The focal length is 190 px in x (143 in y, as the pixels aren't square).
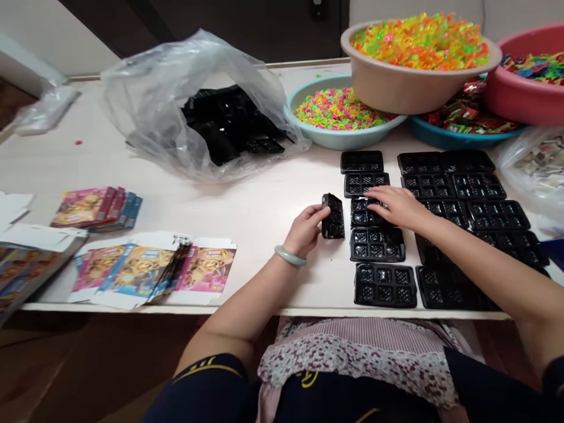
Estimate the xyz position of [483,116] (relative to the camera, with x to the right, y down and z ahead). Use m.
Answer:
(0.498, -0.320, 0.357)

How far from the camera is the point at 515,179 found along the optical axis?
1.008 feet

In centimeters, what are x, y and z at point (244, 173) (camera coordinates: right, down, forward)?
(-9.9, -14.0, 56.8)

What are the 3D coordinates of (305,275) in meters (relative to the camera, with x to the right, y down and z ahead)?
(0.051, 0.179, 0.395)

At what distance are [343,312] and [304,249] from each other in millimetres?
180

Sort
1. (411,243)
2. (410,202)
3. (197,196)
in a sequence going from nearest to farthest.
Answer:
1. (410,202)
2. (411,243)
3. (197,196)

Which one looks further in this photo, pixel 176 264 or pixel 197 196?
pixel 197 196

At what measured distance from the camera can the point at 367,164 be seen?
1.581ft

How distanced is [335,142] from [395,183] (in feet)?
0.72

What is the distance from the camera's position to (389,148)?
1.619 feet

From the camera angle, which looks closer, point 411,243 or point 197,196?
point 411,243

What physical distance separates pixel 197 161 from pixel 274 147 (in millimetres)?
197

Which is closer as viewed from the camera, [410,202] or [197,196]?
[410,202]

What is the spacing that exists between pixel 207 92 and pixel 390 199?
56.9 cm

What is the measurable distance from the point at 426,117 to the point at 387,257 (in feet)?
1.54

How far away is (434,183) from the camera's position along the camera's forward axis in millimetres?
388

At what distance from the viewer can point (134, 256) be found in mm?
501

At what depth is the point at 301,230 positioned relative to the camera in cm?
32.5

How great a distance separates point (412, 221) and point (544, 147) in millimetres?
484

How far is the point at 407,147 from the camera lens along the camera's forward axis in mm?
478

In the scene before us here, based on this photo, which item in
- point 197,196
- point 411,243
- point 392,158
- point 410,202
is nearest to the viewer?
point 410,202

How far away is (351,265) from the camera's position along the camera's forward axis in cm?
37.3

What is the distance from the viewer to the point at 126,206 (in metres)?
0.61
